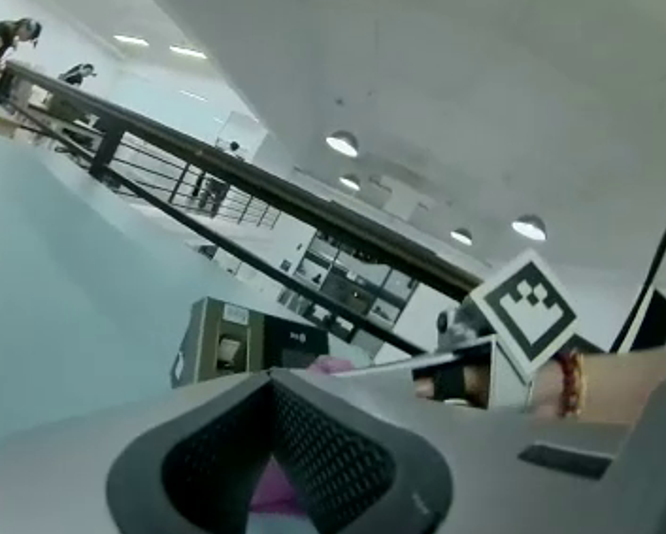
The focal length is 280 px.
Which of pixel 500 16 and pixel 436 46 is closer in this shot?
pixel 500 16

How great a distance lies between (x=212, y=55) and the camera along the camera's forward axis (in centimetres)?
256.8

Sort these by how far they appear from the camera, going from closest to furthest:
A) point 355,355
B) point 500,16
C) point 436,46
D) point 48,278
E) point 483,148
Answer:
point 48,278
point 355,355
point 500,16
point 436,46
point 483,148

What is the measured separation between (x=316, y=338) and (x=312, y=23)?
3973 mm

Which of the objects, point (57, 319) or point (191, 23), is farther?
point (191, 23)

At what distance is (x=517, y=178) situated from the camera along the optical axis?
410.2 centimetres

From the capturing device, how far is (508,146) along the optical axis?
3569 millimetres

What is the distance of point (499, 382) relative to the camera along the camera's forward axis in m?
0.172

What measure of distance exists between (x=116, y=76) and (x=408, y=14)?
6054 millimetres

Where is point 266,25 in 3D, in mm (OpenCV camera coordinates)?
(-676, -2862, 2605)

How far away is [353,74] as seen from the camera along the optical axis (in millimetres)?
3500

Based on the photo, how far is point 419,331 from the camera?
6.753m

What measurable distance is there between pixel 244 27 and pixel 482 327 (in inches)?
145.30

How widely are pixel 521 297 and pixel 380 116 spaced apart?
4740 mm

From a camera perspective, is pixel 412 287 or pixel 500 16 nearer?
pixel 500 16

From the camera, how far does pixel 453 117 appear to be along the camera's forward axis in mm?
3569

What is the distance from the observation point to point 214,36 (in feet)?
7.624

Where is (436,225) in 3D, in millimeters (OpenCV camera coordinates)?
(2391, -904, 6500)

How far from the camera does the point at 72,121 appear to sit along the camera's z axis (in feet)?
5.305

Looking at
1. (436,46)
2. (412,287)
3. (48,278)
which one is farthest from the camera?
(412,287)

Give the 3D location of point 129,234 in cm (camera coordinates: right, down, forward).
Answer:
(-42.1, -5.7, 49.7)

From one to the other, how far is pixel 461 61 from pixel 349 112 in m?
2.161

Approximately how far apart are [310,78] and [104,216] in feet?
14.312
